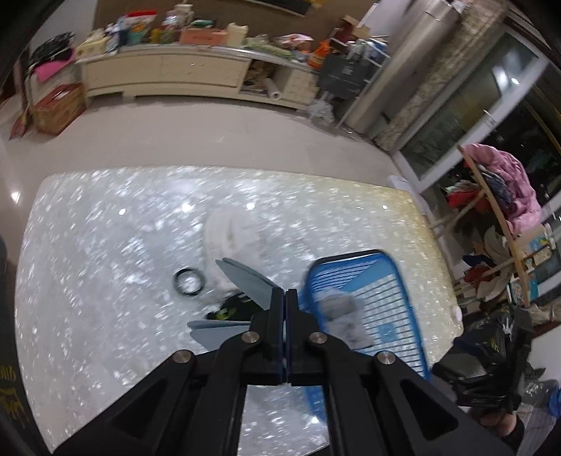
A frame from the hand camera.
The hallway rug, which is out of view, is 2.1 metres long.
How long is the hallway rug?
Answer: 2.1 metres
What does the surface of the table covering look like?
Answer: Shiny and speckled with reflections
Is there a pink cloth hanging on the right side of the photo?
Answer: Yes, a pink cloth is hanging there.
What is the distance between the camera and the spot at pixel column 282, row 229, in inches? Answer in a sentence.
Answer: The spot at pixel column 282, row 229 sits 17.2 inches from the camera.
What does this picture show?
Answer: A robot gripper is held above a shiny, pale-covered table with a blue-rimmed container on it, in a cluttered room with a cabinet and a rack of clothes.
